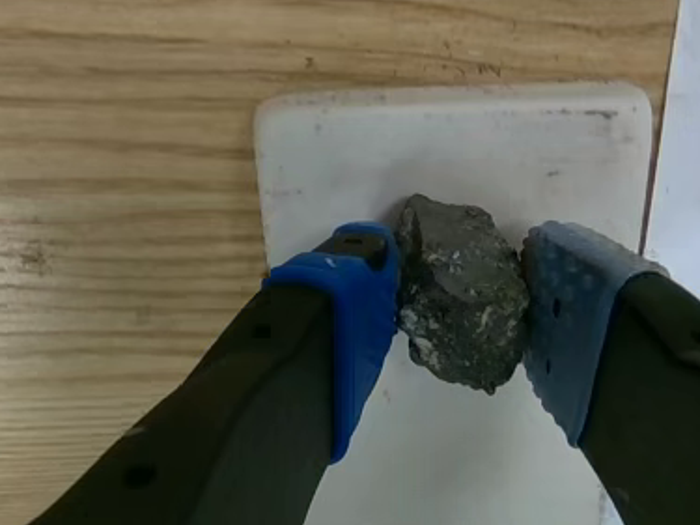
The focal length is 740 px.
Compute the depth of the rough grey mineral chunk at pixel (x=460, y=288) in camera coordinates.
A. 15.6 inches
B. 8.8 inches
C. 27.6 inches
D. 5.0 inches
D. 5.0 inches

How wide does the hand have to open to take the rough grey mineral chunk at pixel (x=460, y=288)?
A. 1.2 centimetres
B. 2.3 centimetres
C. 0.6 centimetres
B. 2.3 centimetres

